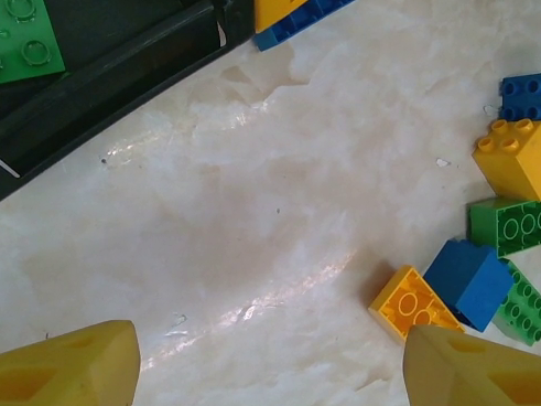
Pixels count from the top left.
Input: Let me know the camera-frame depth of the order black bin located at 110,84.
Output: It's about 14.7 cm away.
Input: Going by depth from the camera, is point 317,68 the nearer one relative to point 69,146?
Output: no
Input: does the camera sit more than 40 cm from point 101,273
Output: no
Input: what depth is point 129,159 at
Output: The depth is 19.2 cm.
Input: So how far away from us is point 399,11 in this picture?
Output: That's 24.0 cm.
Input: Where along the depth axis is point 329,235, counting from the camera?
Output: The depth is 24.1 cm.
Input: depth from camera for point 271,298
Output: Its depth is about 23.1 cm.
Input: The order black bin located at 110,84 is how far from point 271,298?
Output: Estimated: 13.5 cm.
